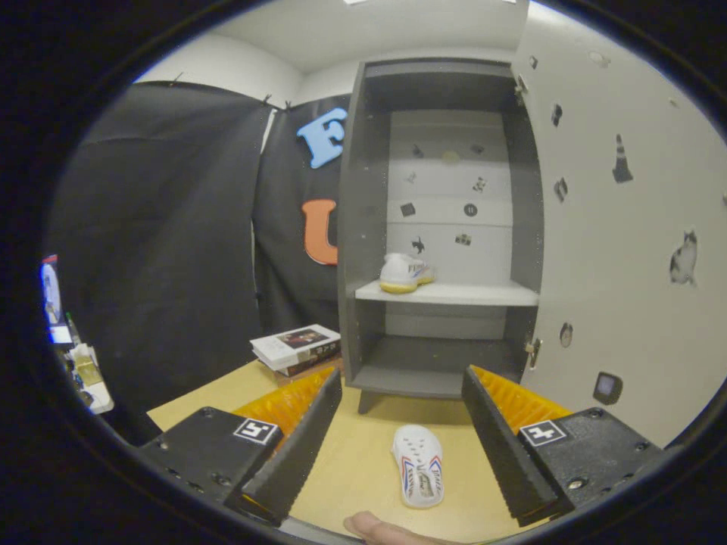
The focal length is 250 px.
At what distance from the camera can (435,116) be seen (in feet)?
1.939

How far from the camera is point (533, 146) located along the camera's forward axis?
1.113 ft

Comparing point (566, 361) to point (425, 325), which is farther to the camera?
point (425, 325)

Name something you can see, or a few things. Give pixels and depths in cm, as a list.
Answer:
- worktop [355, 462]: 32.5 cm
- white shoe [417, 463]: 27.7 cm
- shoe cabinet [366, 227]: 51.9 cm
- light shelf [453, 293]: 42.3 cm

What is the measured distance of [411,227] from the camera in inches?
25.32

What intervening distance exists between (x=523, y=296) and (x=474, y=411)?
34.3 cm

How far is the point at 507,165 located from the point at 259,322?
1.261 m

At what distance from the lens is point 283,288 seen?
1126mm

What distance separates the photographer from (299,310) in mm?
1105

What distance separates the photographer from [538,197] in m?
0.357

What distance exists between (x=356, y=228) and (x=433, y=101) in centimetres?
52.9

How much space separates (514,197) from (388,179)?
0.344m

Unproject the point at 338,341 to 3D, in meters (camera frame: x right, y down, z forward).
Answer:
(-0.078, 0.228, 0.693)

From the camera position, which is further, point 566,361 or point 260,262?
point 260,262

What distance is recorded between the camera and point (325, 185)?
1.009 metres

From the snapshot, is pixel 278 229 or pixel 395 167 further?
pixel 278 229

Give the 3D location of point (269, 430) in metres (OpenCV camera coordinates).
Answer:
(-0.040, 0.069, 0.073)

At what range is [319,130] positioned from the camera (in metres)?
1.011
